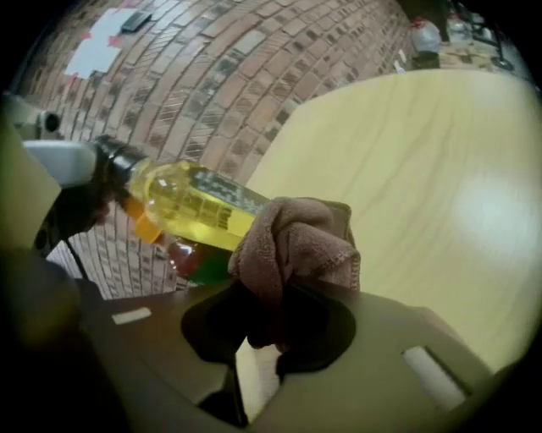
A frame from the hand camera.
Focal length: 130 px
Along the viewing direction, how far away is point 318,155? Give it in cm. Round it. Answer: 17 cm
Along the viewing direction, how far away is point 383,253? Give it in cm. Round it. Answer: 7 cm
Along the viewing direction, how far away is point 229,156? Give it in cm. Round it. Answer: 37 cm
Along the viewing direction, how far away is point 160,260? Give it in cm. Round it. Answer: 43 cm
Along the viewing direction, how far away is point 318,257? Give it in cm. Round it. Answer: 8 cm
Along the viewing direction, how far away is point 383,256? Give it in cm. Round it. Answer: 7 cm
